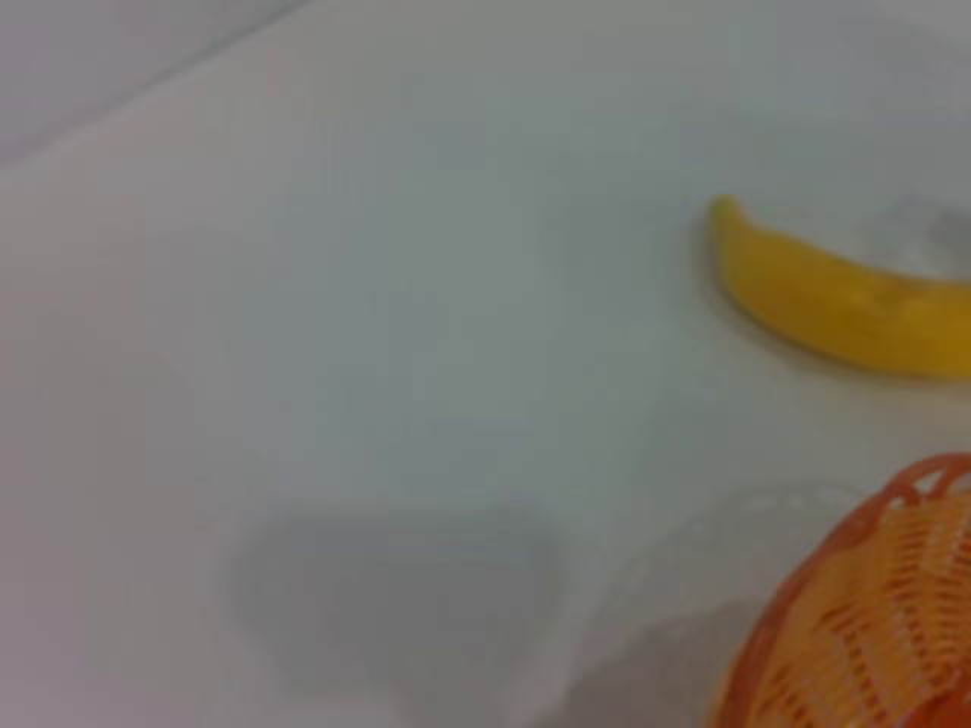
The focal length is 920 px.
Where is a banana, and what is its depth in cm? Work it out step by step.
Pixel: (874, 319)
Endpoints: (819, 351), (852, 263)
Size in the image = √((852 - 819)² + (351 - 263)²) = 94 px
True size ≈ 4.0 cm
Distance from the camera = focal length · true size / size in the image = 920 · 4.0 / 94 = 39.1 cm
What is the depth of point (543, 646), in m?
0.295
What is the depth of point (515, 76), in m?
0.506
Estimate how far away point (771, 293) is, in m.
0.384
